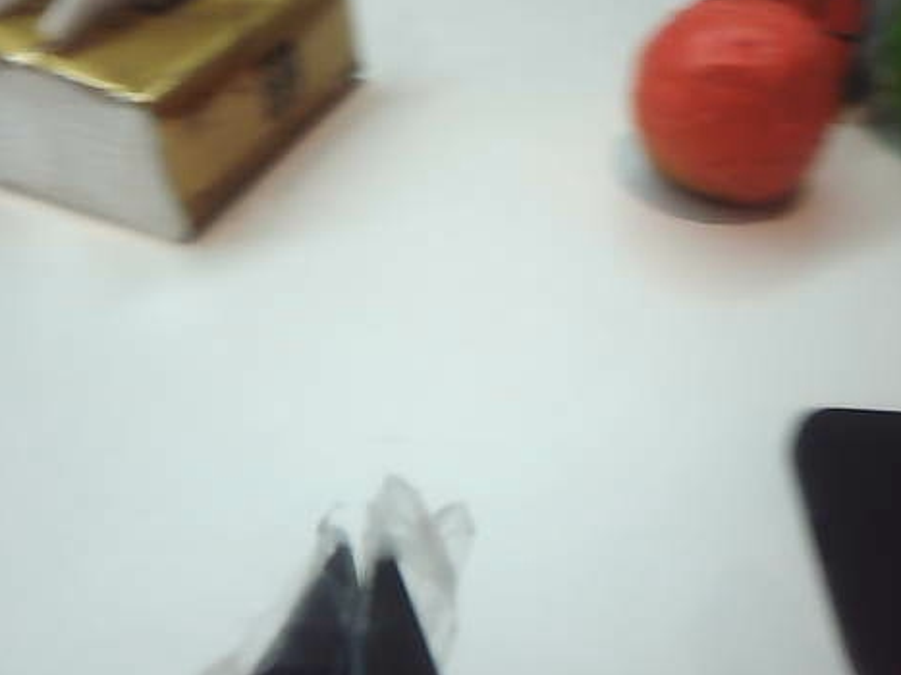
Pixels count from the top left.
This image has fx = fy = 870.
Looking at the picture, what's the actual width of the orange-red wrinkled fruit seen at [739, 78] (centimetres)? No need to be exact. Approximately 7 centimetres.
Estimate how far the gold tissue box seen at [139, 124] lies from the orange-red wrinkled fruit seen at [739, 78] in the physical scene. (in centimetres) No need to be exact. Approximately 20 centimetres.
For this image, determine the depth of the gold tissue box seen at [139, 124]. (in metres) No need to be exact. Approximately 0.29 metres.
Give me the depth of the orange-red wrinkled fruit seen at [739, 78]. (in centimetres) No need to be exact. Approximately 29 centimetres.
